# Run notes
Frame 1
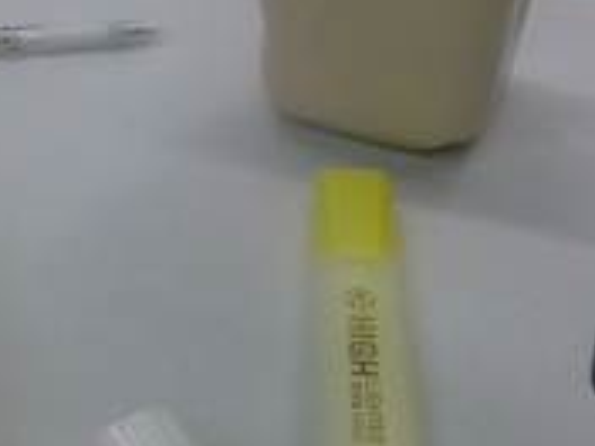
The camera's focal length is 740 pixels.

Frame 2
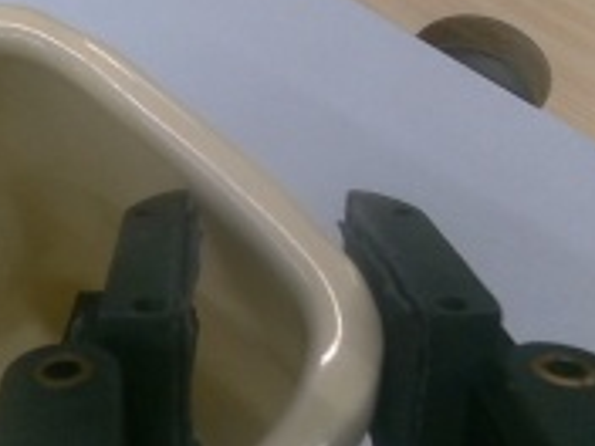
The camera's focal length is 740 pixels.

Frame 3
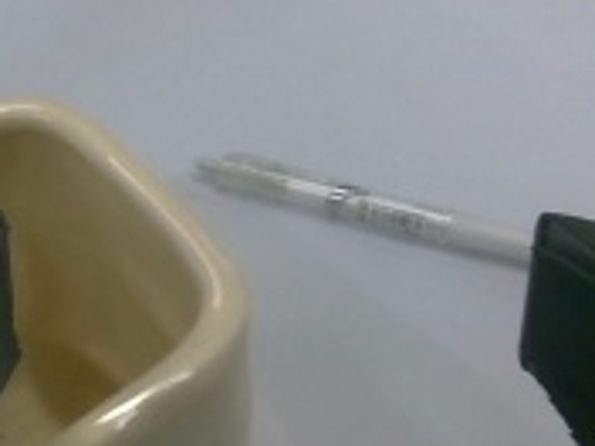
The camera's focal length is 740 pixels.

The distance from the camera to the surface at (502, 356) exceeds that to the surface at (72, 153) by 0.094 m.
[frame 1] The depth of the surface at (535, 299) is 0.209 m.
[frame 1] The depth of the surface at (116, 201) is 0.234 m.
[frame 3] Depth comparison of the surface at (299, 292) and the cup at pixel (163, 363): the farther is the surface at (299, 292).
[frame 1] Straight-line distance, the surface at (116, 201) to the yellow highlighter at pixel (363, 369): 0.106 m.
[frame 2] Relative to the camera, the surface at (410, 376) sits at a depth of 0.078 m.
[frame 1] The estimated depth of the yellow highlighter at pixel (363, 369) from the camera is 0.170 m.
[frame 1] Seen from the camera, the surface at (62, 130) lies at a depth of 0.265 m.
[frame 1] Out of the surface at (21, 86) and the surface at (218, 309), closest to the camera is the surface at (218, 309).
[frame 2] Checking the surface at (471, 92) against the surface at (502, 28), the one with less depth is the surface at (471, 92).
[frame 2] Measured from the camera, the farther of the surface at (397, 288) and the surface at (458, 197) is the surface at (458, 197).
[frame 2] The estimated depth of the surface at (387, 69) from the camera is 0.233 m.
